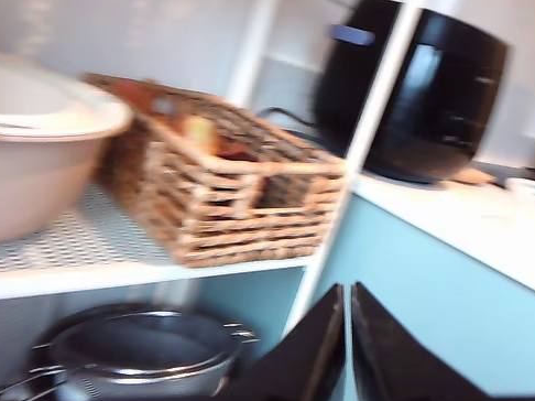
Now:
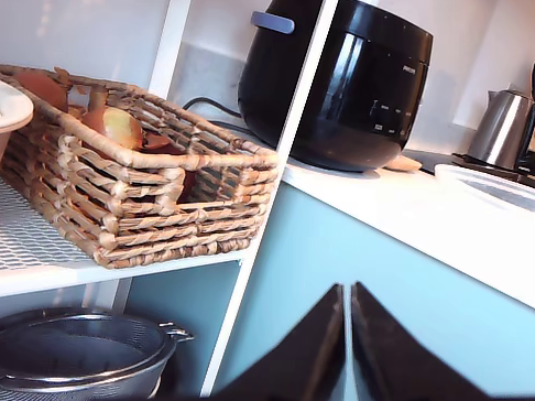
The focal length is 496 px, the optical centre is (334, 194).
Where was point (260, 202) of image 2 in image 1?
[326, 209]
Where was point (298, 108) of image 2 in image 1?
[369, 118]
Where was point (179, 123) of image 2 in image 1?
[254, 131]
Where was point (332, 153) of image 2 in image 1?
[401, 164]
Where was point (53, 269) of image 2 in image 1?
[133, 266]
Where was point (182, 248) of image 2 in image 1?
[251, 251]
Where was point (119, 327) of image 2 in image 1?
[188, 325]
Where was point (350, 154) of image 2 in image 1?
[418, 165]
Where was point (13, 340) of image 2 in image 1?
[94, 331]
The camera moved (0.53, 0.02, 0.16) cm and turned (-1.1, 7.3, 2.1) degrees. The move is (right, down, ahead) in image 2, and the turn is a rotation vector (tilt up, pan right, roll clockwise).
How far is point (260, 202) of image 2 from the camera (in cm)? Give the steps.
In image 1: (326, 209)
Lens distortion: small
With the camera's turn undone = (326, 209) rotated by (1.1, -7.3, -2.1) degrees = (263, 201)
Parallax in x = 263 - 260 = 3 px, too small to triangulate
Depth ≈ 54.3 cm
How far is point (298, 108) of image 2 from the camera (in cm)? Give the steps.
In image 1: (369, 118)
Lens distortion: small
With the camera's turn undone = (369, 118) rotated by (1.1, -7.3, -2.1) degrees = (303, 108)
Parallax in x = 303 - 298 = 5 px, too small to triangulate
Depth ≈ 55.3 cm
